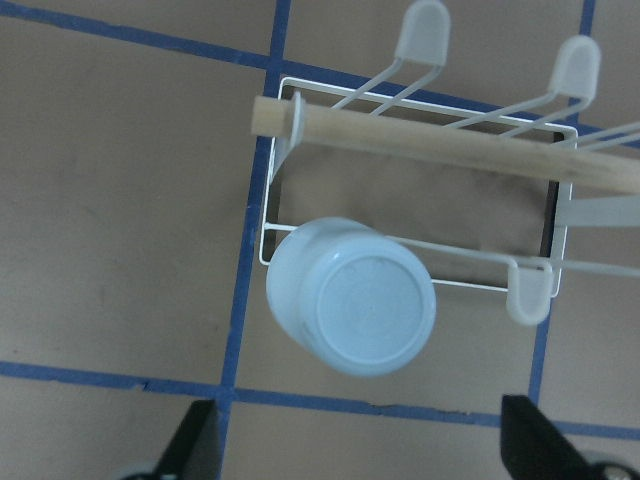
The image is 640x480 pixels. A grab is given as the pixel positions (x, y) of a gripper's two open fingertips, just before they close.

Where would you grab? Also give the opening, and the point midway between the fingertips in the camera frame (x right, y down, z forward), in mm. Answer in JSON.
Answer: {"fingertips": [[537, 103], [549, 137]], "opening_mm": 27, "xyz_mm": [169, -92, 351]}

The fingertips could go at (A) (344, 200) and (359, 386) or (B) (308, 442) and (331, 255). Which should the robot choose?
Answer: A

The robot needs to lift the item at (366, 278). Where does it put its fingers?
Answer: [[293, 361], [406, 225]]

